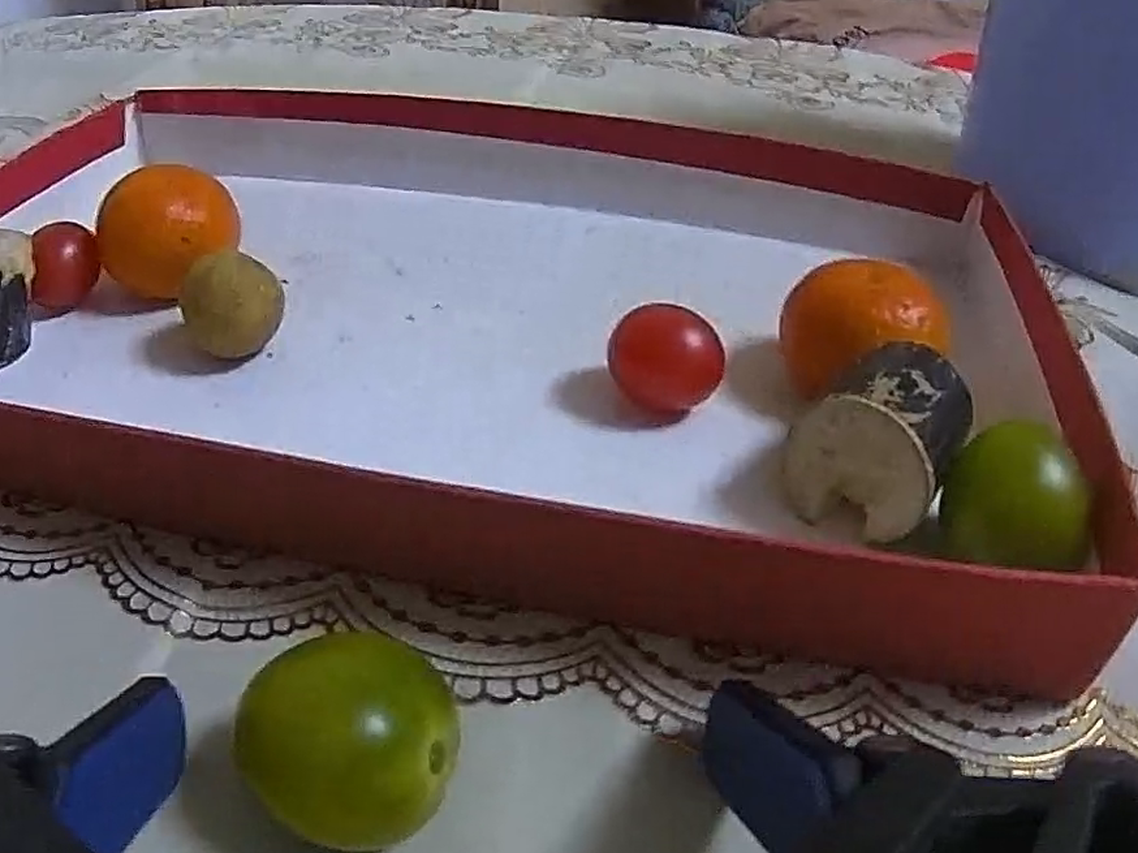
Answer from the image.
The physical width of the green fruit located at (344,732) comes out to 0.033 m.
The tall blue jug appears at a camera distance of 0.279 m.
